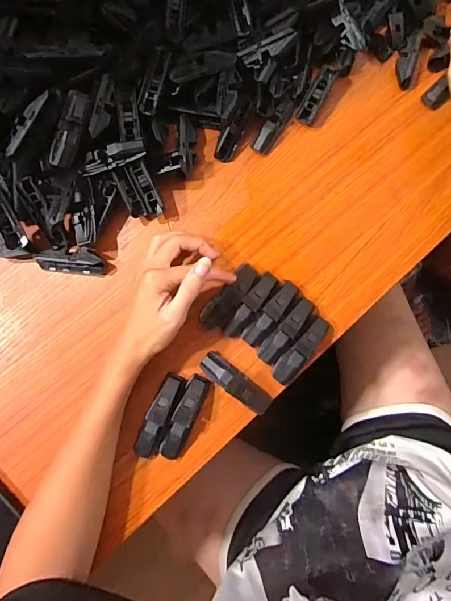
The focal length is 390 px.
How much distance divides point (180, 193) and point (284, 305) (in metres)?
0.164

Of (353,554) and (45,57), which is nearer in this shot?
(45,57)

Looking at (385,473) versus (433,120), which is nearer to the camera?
(433,120)

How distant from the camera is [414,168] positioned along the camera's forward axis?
0.406m

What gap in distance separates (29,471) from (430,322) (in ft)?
2.870

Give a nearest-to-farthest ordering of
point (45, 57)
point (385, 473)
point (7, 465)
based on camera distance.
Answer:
1. point (45, 57)
2. point (7, 465)
3. point (385, 473)

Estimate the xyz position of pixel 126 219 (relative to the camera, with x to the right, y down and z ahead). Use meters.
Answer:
(-0.105, -0.091, 0.412)

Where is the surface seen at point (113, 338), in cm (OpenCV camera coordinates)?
(-11.0, 3.2, 40.3)

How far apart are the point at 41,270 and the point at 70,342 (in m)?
0.080

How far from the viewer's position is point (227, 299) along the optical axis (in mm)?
378

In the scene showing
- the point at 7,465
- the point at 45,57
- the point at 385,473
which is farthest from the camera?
the point at 385,473

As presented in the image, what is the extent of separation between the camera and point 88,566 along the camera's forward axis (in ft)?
1.218

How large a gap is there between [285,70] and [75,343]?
36.9 centimetres

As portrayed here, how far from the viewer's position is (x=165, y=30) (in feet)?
1.197

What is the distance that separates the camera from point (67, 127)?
344 mm

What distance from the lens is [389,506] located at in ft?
1.510

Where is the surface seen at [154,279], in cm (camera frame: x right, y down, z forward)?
(-6.1, -2.2, 34.3)

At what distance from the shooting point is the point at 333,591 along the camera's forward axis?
15.58 inches

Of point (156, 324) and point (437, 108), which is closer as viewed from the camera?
point (156, 324)

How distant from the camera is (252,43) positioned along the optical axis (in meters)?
0.373

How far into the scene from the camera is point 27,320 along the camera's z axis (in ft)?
1.350

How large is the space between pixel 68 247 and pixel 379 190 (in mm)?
339

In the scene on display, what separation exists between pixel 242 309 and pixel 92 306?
0.153m
